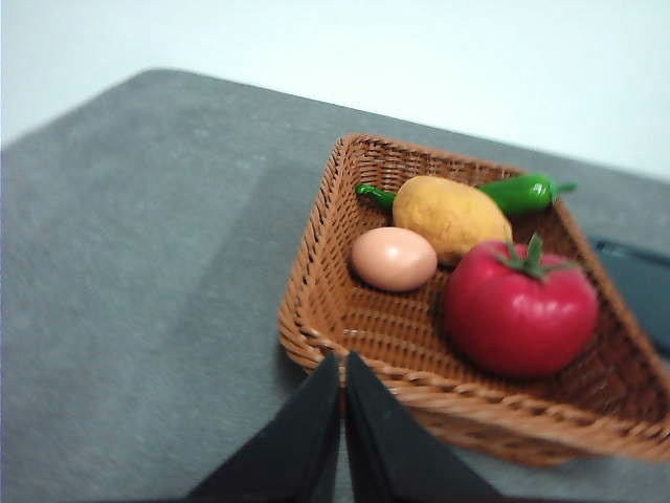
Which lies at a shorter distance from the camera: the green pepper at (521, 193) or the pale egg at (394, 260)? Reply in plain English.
The pale egg is in front.
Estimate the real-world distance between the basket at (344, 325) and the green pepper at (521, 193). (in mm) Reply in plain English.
Just about 193 mm.
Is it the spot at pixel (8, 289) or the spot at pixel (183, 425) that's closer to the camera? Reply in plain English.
That's the spot at pixel (183, 425).
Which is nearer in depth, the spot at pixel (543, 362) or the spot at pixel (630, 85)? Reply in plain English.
The spot at pixel (543, 362) sits closer.
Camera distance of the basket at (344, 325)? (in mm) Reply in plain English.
About 292 mm.
